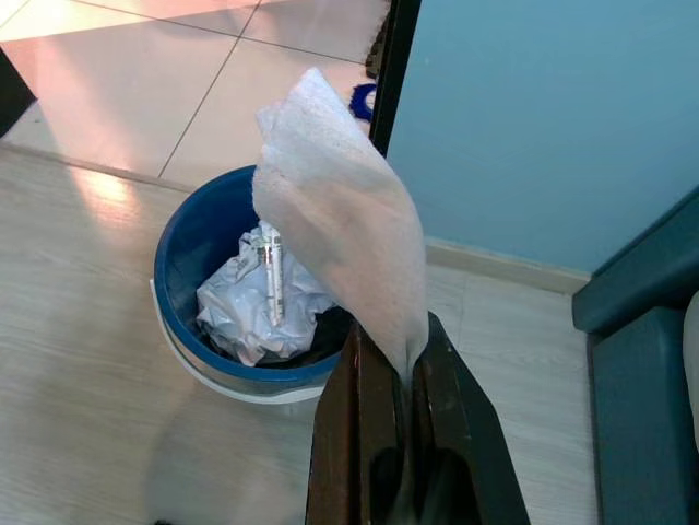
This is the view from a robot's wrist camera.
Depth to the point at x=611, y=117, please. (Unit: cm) approx. 52 centimetres
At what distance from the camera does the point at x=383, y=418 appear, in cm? approx. 7 centimetres
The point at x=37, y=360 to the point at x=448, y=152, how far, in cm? approx. 75 centimetres
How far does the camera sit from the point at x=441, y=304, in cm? approx. 85 centimetres
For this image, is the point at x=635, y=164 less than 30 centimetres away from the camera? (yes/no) no
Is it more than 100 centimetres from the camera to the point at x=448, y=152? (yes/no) no
